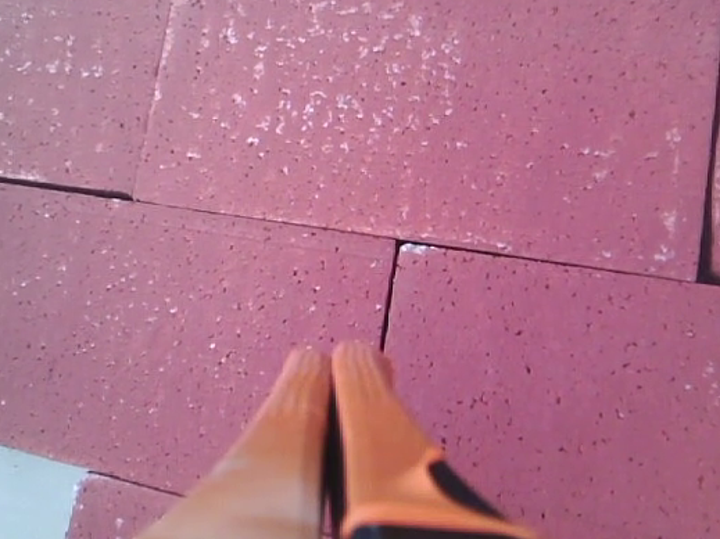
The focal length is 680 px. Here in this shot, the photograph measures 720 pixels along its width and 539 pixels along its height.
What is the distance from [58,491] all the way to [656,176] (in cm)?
32.4

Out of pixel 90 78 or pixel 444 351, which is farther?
pixel 90 78

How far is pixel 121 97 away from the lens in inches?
12.81

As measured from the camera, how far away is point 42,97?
1.102 ft

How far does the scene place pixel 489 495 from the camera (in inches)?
10.66

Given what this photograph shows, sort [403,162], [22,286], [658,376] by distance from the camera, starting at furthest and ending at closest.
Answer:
1. [22,286]
2. [403,162]
3. [658,376]

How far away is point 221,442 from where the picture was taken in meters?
0.297

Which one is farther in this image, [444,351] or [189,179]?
[189,179]

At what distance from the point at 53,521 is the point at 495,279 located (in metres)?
0.262

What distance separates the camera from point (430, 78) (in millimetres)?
289

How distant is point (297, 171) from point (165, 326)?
0.092m

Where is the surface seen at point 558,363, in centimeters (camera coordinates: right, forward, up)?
(7.5, 26.8, -3.6)

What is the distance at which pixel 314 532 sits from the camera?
0.068 metres

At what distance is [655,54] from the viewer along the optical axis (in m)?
0.268

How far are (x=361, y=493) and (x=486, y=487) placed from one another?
210 mm

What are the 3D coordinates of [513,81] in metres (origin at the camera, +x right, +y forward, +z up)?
(0.064, 0.281, 0.078)

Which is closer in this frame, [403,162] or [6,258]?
[403,162]

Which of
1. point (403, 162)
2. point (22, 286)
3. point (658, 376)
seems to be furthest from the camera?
point (22, 286)

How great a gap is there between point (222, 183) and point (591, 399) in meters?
0.178

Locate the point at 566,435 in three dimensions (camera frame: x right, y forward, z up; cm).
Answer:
(7.7, 26.6, -6.2)

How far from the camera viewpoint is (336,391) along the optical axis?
9.9 centimetres

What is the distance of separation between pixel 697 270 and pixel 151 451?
233mm

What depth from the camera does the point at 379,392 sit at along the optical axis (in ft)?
0.324
